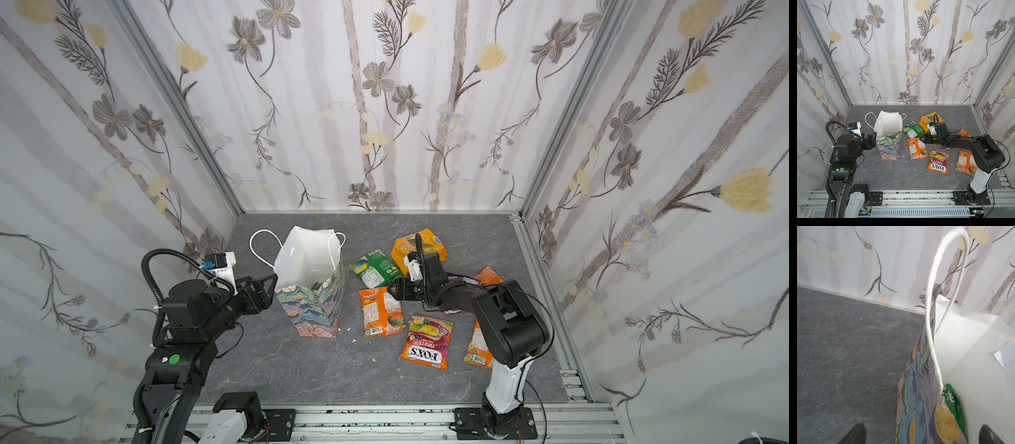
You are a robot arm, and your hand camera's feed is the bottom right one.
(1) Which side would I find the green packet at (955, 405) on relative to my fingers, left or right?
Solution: Right.
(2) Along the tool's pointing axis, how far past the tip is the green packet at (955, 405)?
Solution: 17.0 cm.
